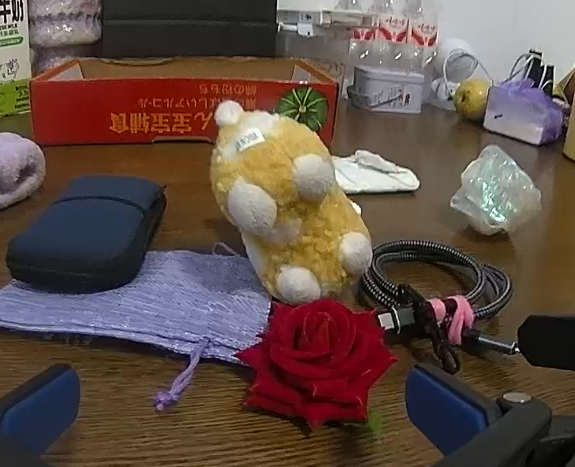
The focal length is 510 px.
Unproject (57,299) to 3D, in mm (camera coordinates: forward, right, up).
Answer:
(228, -110, -32)

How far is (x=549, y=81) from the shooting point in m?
0.905

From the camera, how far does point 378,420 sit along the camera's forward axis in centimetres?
19.4

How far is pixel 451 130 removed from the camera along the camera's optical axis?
27.56 inches

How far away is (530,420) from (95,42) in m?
0.739

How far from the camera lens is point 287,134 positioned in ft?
0.716

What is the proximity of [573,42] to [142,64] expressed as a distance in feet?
2.962

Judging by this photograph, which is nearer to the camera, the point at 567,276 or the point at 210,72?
the point at 567,276

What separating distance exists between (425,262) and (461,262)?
0.082 feet

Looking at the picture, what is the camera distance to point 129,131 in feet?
1.659

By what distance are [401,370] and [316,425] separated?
0.059m

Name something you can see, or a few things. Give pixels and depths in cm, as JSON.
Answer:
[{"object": "red box", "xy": [184, 106], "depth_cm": 50.5}, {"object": "lilac pouch", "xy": [123, 300], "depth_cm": 22.8}, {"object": "yellow plush", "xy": [286, 216], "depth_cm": 22.2}]

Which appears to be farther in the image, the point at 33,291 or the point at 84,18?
the point at 84,18

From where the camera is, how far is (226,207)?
8.53 inches

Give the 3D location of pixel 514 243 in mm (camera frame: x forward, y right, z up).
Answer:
(367, 175, -7)

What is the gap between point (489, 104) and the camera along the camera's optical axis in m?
0.722

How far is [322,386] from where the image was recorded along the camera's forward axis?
180 millimetres

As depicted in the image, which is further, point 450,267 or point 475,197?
point 475,197
